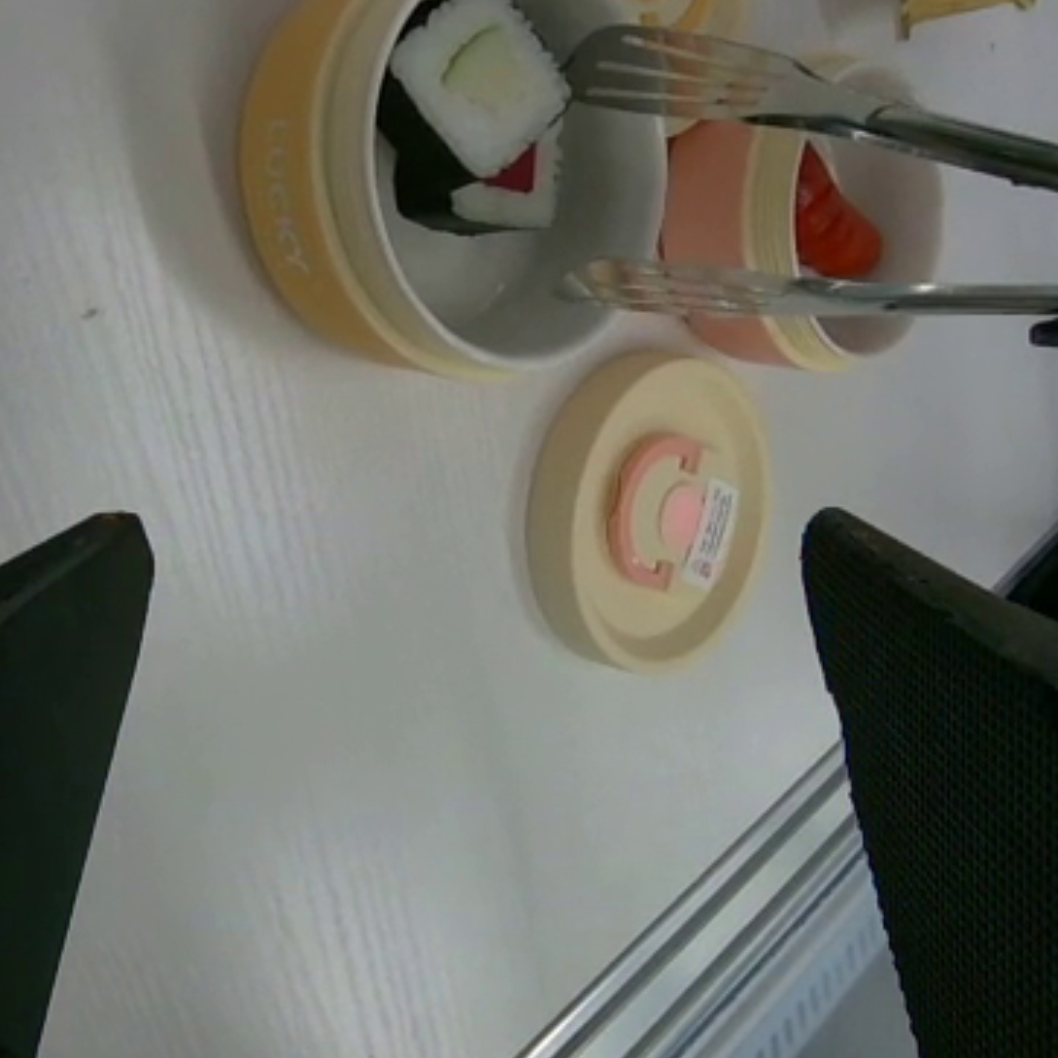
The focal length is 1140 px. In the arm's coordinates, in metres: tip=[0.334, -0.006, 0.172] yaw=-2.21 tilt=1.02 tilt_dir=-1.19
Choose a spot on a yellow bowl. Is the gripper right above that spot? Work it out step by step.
Yellow bowl: at (374, 278)
Where the gripper would land: (41, 449)
Error right in the image ~ 0.065 m
Error up in the image ~ 0.041 m
Image right, in the arm's axes = (cos(yaw), sin(yaw)) = (cos(-2.21), sin(-2.21)) = (-0.597, -0.803)
Image up, in the arm's axes = (-sin(yaw), cos(yaw)) = (0.803, -0.597)
Move = error right * image right + error up * image up = 0.065 * (-0.597, -0.803) + 0.041 * (0.803, -0.597) = (-0.006, -0.077) m
Target = tip + move = (0.334, -0.006) + (-0.006, -0.077) = (0.328, -0.083) m
Length of the move = sqrt((-0.006)**2 + (-0.077)**2) = 0.077 m
Lined up (within 0.02 m)? 0.077 >= 0.02, so no
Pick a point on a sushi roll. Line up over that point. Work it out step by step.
Sushi roll: at (473, 100)
Where the gripper would land: (41, 449)
Error right in the image ~ 0.093 m
Error up in the image ~ 0.086 m
Image right, in the arm's axes = (cos(yaw), sin(yaw)) = (cos(-2.21), sin(-2.21)) = (-0.597, -0.803)
Image up, in the arm's axes = (-sin(yaw), cos(yaw)) = (0.803, -0.597)
Move = error right * image right + error up * image up = 0.093 * (-0.597, -0.803) + 0.086 * (0.803, -0.597) = (0.014, -0.126) m
Target = tip + move = (0.334, -0.006) + (0.014, -0.126) = (0.348, -0.132) m
Length of the move = sqrt(0.014**2 + (-0.126)**2) = 0.127 m
Lined up already (within 0.02 m)? 0.127 >= 0.02, so no
